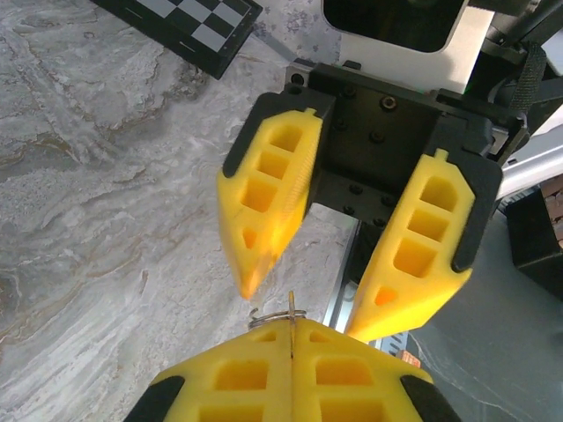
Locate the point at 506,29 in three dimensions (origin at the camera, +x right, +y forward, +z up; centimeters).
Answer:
(10.4, 15.8, 8.4)

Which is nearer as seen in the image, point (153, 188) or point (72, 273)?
point (72, 273)

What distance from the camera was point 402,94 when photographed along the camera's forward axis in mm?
126

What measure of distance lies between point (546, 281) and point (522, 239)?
90 mm

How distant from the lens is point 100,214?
348 mm

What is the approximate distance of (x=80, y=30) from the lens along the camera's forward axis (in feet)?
1.450

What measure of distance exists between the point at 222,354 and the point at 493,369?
0.589 m

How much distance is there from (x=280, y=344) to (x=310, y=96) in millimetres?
91

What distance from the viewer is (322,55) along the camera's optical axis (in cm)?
68.0

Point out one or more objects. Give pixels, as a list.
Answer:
- key (291, 314)

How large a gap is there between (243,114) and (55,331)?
35.6 cm

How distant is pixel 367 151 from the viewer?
0.146 metres

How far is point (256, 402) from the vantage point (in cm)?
5.7

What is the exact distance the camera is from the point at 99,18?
0.466m

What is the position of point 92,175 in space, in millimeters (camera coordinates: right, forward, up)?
(-198, 363, 37)

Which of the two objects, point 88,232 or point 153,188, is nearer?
point 88,232

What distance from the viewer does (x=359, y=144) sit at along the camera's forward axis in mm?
145

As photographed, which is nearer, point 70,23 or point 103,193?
point 103,193
